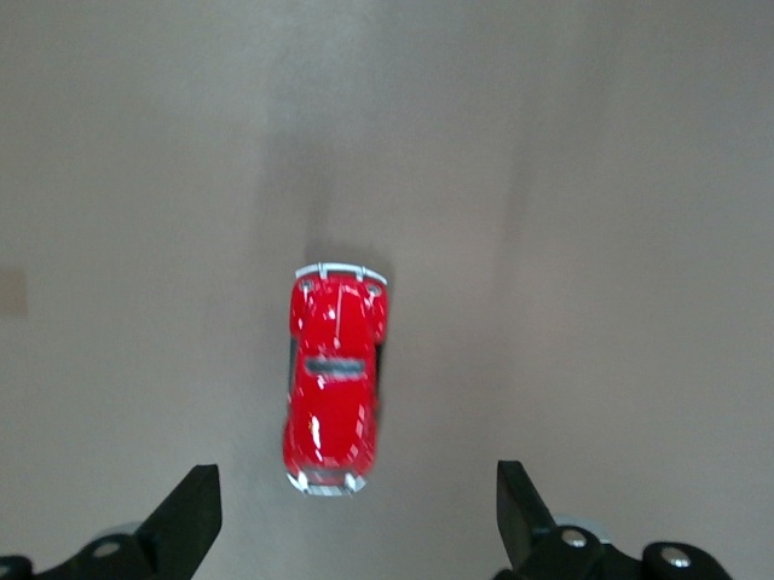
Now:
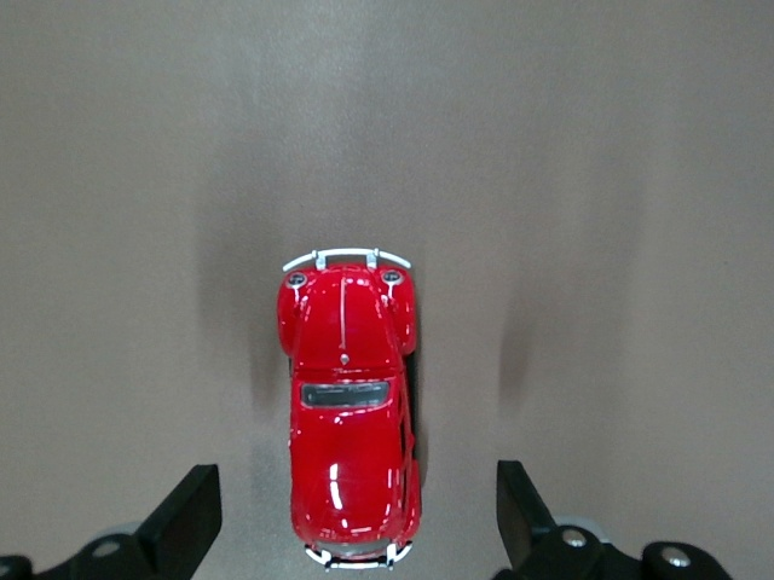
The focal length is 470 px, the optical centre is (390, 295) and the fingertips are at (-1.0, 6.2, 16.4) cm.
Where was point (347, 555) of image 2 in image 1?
[320, 483]
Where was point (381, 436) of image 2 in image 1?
[356, 398]
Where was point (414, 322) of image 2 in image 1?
[385, 319]
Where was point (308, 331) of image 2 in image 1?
[314, 323]
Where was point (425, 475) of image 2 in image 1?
[381, 425]
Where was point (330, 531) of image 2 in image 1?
[311, 462]
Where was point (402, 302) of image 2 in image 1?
[378, 307]
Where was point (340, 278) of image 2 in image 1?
[338, 287]
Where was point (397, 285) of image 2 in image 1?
[376, 296]
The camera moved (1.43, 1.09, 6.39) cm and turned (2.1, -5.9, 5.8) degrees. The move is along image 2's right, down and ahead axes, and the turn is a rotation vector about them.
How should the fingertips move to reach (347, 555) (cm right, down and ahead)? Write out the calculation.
Match in image 1: (320, 483)
Lens distortion: small
Corrected for the turn = (320, 483) rotated by (-2.1, 5.9, -5.8) degrees = (388, 505)
Shift in y = 505 − 555 = -50 px
Pixels from centre = 505 − 295 = 210 px
Depth = (focal length × move down − pixels from centre × move ahead) ÷ shift = (470 × 1.09 − 210 × 6.39) ÷ (-50) = (512.3 − 1341.9) ÷ (-50) = -829.6 ÷ (-50) = 16.6 cm
Right of the camera = (x − centre x) × depth ÷ focal length = (347 − 390) × 16.6 ÷ 470 = -1.5 cm
Down from the camera = (y − centre y) × depth ÷ focal length = (555 − 295) × 16.6 ÷ 470 = 9.2 cm
From the fingertips = (right, down, depth) − fingertips = (-1.5, 9.2, 16.6) − (-1.0, 6.2, 16.4) = (-0.5, 3.0, 0.2) cm
Between the fingers? no
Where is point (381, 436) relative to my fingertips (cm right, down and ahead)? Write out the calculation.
Match in image 1: (356, 398)
Lens distortion: small
Corrected for the turn = (356, 398) rotated by (-2.1, 5.9, -5.8) degrees = (416, 417)
Shift in x = 416 − 381 = 35 px
Pixels from centre = 416 − 390 = 26 px
Depth = (focal length × move right − pixels from centre × move ahead) ÷ shift = (470 × 1.43 − 26 × 6.39) ÷ 35 = (672.1 − 166.14) ÷ 35 = 505.96 ÷ 35 = 14.5 cm
Right of the camera = (x − centre x) × depth ÷ focal length = (381 − 390) × 14.5 ÷ 470 = -0.3 cm
Down from the camera = (y − centre y) × depth ÷ focal length = (436 − 295) × 14.5 ÷ 470 = 4.3 cm
From the fingertips = (right, down, depth) − fingertips = (-0.3, 4.3, 14.5) − (-1.0, 6.2, 16.4) = (0.7, -1.9, -1.9) cm
Between the fingers? no
